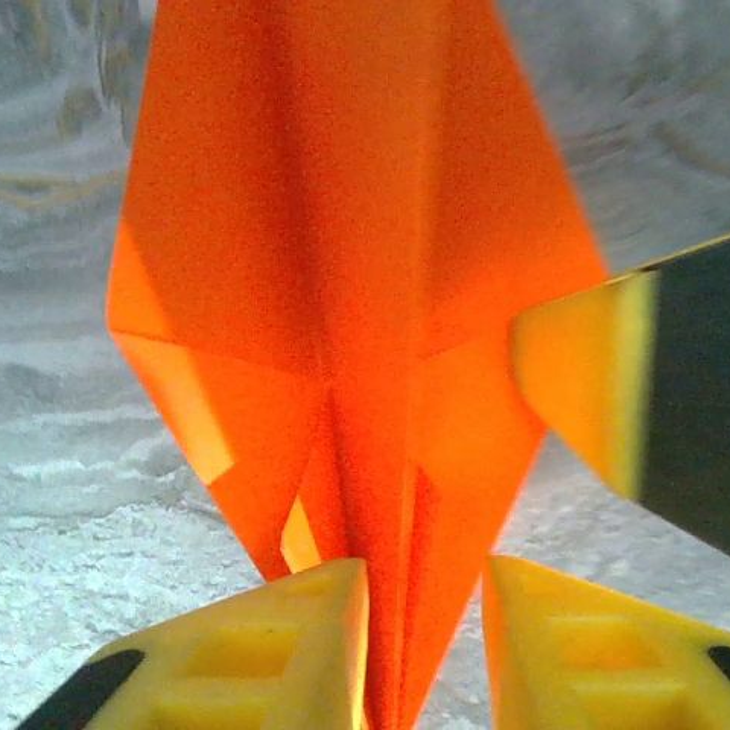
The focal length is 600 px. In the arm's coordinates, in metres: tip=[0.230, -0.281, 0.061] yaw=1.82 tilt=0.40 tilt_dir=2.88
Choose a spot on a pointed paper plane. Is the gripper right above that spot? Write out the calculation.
Pointed paper plane: pixel (350, 206)
Going straight down, the gripper lands at: (381, 497)
Gap right in the image ~ -0.008 m
Gap up in the image ~ 0.063 m
Image right, in the arm's axes = (cos(yaw), sin(yaw)) = (cos(1.82), sin(1.82)) = (-0.247, 0.969)
Image up, in the arm's axes = (-sin(yaw), cos(yaw)) = (-0.969, -0.247)
Move = gap right * image right + gap up * image up = -0.008 * (-0.247, 0.969) + 0.063 * (-0.969, -0.247) = (-0.059, -0.023) m
Target = tip + move = (0.230, -0.281) + (-0.059, -0.023) = (0.171, -0.304) m
Distance to move = sqrt((-0.059)**2 + (-0.023)**2) = 0.063 m
Lined up (within 0.02 m)? 0.063 >= 0.02, so no
